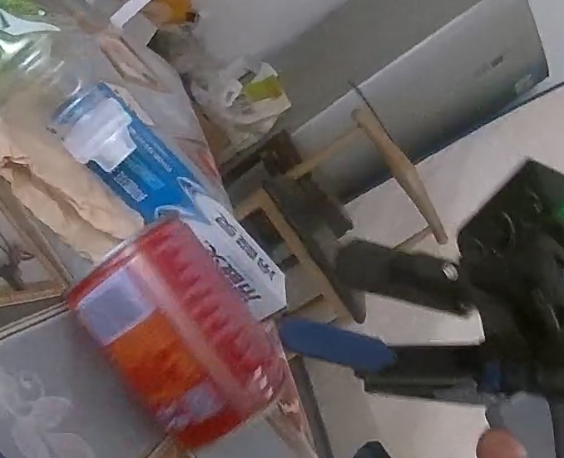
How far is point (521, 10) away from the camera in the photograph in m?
1.836

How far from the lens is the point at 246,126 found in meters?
1.833

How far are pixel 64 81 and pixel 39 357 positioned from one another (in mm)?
146

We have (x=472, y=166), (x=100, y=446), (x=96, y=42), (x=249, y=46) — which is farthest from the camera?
(x=249, y=46)

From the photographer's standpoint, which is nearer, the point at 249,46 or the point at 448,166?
the point at 448,166

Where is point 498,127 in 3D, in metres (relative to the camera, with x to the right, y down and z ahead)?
(0.925, -0.453, 2.009)

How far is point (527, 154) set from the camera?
1.867 m

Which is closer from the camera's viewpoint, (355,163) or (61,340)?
(61,340)

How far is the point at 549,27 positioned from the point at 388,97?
1466mm

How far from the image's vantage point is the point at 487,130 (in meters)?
2.024

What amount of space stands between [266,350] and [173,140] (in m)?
0.335

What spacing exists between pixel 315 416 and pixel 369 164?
1.080m

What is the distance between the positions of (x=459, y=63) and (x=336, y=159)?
67.7cm

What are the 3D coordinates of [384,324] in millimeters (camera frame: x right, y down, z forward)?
(361, 318, 1727)

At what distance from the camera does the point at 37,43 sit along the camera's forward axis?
227 mm

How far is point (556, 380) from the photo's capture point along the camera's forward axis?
0.190 m

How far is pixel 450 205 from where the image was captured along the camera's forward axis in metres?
1.897

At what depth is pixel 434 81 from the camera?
1.990 m

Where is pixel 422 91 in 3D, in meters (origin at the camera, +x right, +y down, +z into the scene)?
(0.588, -0.574, 2.010)

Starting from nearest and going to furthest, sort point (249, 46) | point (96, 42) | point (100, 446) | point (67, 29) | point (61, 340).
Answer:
point (100, 446) → point (61, 340) → point (67, 29) → point (96, 42) → point (249, 46)

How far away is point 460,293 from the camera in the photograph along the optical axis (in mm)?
165

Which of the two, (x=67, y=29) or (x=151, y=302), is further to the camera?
(x=67, y=29)

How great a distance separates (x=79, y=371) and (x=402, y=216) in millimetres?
1867
